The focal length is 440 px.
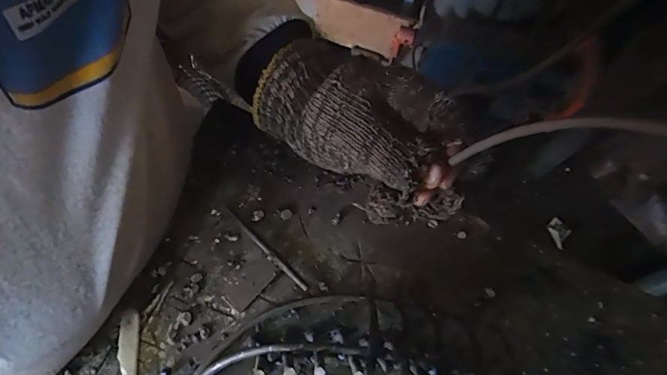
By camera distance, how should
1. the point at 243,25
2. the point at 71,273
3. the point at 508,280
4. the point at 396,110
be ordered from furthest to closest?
the point at 508,280 > the point at 243,25 > the point at 396,110 > the point at 71,273

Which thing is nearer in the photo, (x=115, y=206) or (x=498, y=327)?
(x=115, y=206)

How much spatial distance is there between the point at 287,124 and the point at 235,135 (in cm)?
7.0

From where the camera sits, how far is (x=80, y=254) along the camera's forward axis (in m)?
0.23

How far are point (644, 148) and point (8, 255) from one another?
0.90 m

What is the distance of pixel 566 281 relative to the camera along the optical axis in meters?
0.34

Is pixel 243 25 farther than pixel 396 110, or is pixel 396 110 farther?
pixel 243 25

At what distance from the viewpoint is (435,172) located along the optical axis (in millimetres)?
251

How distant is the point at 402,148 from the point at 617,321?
0.744ft

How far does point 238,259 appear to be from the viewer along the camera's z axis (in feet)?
1.06

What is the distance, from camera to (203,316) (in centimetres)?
31.0

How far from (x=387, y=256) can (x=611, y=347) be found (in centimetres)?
17.7

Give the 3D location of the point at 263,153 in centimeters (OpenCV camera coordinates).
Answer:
(-5.5, -2.7, 34.6)

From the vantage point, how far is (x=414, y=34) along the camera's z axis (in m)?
1.02

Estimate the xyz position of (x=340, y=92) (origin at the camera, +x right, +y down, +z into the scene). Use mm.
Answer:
(4, -57, 266)

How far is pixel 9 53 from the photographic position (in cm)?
16.1

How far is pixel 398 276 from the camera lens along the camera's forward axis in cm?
32.9

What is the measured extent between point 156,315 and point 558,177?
1212 mm

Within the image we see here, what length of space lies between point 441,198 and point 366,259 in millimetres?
83

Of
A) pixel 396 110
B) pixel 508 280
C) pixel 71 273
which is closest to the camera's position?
pixel 71 273

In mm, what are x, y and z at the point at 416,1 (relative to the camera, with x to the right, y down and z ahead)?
(227, -508, 1209)

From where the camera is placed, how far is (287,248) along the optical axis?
0.33 metres

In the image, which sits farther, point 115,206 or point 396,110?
point 396,110
